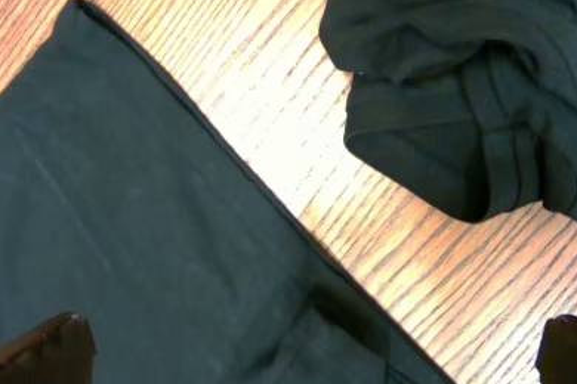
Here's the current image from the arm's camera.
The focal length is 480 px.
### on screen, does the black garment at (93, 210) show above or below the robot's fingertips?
above

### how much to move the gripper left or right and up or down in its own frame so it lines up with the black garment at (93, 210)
12.2 centimetres left, 6.1 centimetres down

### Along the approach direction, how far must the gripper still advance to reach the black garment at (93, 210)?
15.5 centimetres

